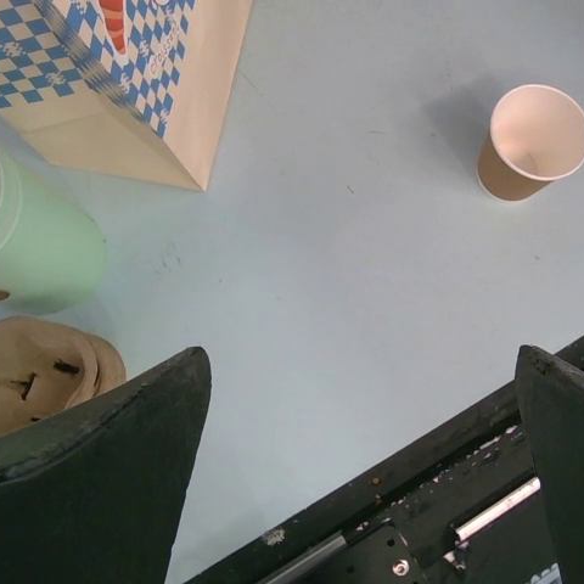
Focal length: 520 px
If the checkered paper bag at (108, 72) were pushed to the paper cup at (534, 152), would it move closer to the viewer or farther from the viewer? farther
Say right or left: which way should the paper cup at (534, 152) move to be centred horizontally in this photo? left
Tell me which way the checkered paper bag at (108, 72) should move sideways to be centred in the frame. right
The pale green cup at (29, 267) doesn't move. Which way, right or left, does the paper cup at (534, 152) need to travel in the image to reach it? left
